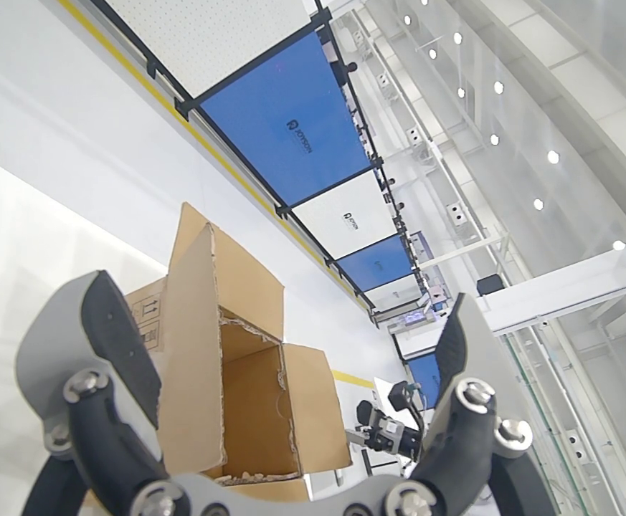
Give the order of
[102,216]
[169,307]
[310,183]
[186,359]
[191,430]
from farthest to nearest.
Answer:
[310,183] > [102,216] > [169,307] > [186,359] > [191,430]

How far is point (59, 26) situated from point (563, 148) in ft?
23.121

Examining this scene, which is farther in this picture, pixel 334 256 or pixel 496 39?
pixel 496 39

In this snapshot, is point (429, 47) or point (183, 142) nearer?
point (183, 142)

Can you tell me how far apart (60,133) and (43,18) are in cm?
65.9

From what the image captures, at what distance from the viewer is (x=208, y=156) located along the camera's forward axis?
2578mm

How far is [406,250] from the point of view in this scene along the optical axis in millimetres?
4777

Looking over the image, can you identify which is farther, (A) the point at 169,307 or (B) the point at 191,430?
(A) the point at 169,307

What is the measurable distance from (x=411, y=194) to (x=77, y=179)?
691.6 cm

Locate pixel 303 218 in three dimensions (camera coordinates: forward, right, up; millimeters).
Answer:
(3808, -99, 437)

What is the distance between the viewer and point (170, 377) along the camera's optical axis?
0.318m

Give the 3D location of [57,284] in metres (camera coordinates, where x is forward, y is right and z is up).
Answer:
(0.437, -0.353, -0.036)

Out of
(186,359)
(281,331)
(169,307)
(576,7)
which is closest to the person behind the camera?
(186,359)

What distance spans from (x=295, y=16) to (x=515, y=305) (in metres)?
5.254

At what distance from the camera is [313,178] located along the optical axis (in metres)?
3.356

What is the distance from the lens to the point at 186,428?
0.868ft

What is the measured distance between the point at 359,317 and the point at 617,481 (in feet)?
19.356

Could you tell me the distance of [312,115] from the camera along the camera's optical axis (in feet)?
9.043

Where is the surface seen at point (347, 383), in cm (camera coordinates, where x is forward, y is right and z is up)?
(359.4, 37.1, -132.9)

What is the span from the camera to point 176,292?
36.4cm

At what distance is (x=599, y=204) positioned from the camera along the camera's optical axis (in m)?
5.624

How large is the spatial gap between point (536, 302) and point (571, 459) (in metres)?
3.813

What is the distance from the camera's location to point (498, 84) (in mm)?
6773
